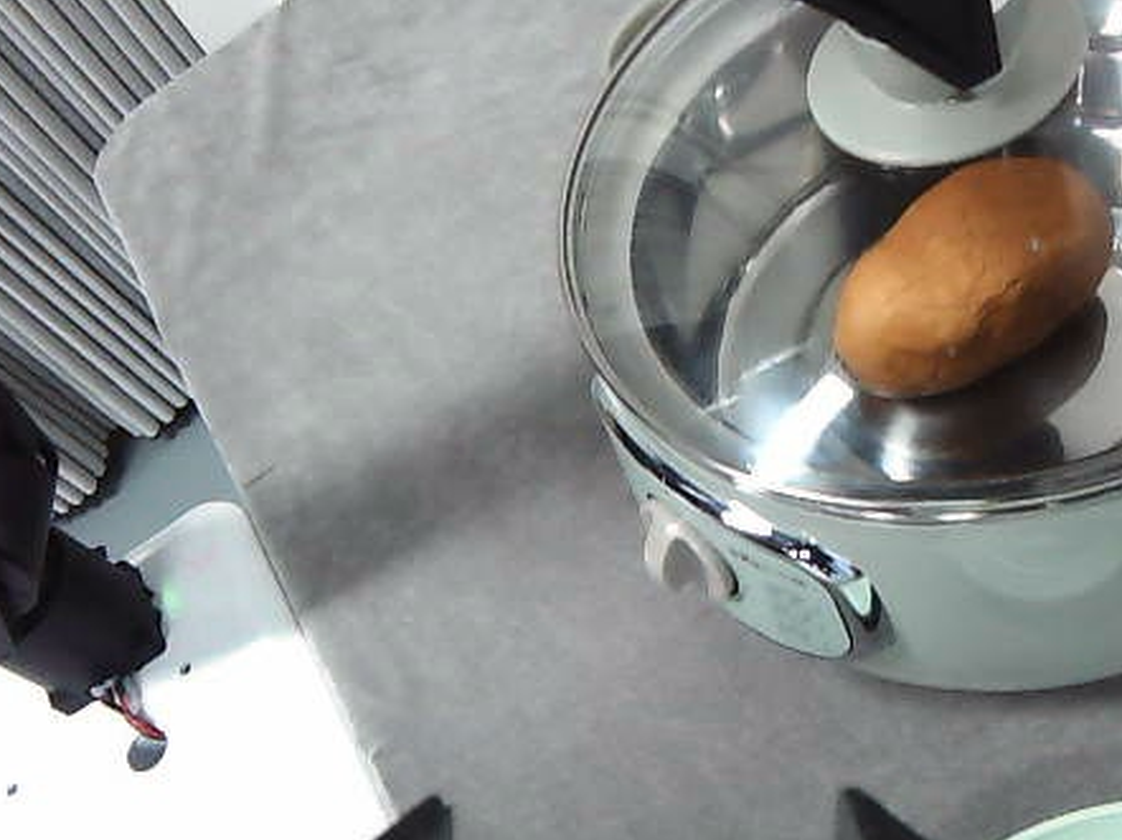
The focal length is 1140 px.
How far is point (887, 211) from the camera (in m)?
0.438
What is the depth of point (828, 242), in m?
0.443
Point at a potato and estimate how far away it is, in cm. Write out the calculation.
Position in the image: (998, 255)
Edge pixels: (909, 206), (1030, 349)
Span in pixels = sqrt((1030 - 909)^2 + (349 - 206)^2) = 187 px
Real span ≈ 6.0 cm
Distance = focal length * real span / span in pixels = 1140 * 6.0 / 187 = 36.6 cm
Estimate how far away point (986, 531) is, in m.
0.282
